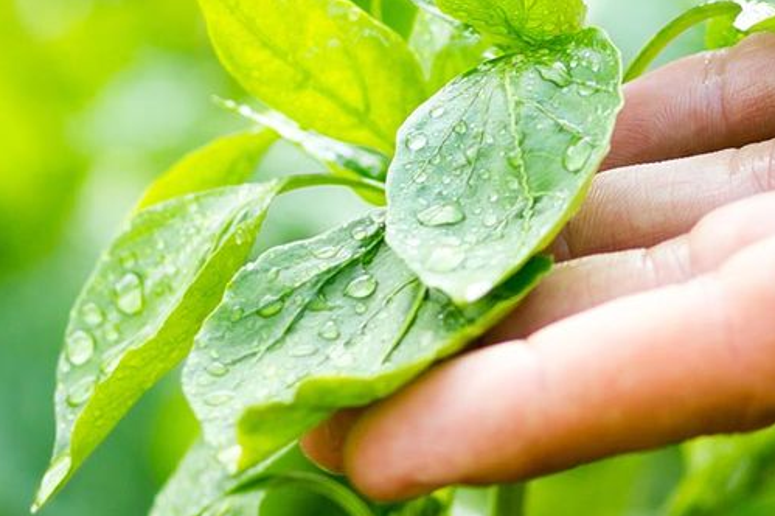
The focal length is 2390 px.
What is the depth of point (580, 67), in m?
0.305
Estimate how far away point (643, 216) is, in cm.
33.6
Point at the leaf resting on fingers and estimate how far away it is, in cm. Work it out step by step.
Position in the image: (323, 338)
Opposite edges: (187, 395), (544, 258)
Size in pixels = sqrt((544 - 187)^2 + (395 - 258)^2) = 382 px
Real size: about 4.6 cm
Depth = focal length * real size / size in pixels = 2390 * 4.6 / 382 = 28.8 cm
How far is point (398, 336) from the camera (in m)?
0.286
